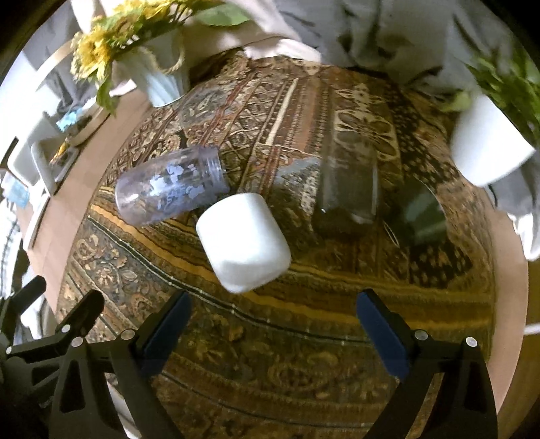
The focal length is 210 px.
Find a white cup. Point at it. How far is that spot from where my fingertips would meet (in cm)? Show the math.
Where the fingertips would meet: pixel (274, 288), depth ≈ 12.9 cm
White cup: pixel (243, 241), depth ≈ 15.0 cm
Ahead = object depth - fingertip depth = 15.0 - 12.9 = 2.1 cm
Right of the fingertips ≈ -2.2 cm
Down from the fingertips ≈ -2.9 cm
Straight-line distance = √(ahead² + right² + down²) = √(2.1² + (-2.2)² + (-2.9)²) = 4.2 cm
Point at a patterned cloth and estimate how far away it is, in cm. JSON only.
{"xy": [304, 338], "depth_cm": 17.4}
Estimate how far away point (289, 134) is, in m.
0.268
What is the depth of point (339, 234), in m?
0.187
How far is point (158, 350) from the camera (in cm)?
6.8
